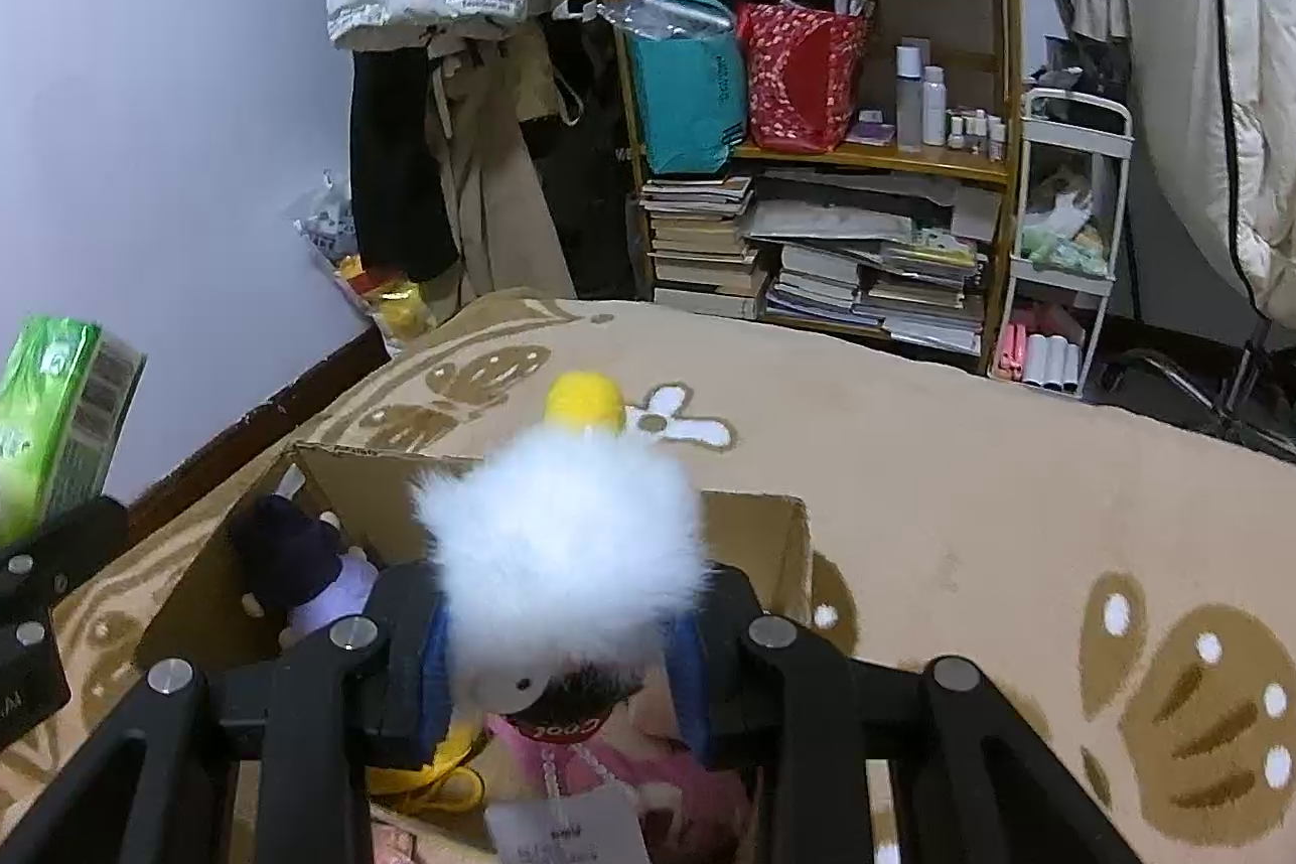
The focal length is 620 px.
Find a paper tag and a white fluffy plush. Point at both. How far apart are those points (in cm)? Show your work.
Paper tag: pixel (572, 844), depth ≈ 12.5 cm
White fluffy plush: pixel (566, 544), depth ≈ 8.4 cm
Gap in the image plane ≈ 10.1 cm
Depth gap = 12.5 − 8.4 = 4.1 cm
Distance = √(gap in the image plane² + depth gap²) = √(10.1² + 4.1²) = 10.9 cm
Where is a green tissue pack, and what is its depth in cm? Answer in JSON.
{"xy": [62, 399], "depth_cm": 12.8}
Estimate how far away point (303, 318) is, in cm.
125.3
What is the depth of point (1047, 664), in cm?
21.2
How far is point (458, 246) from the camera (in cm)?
117.8
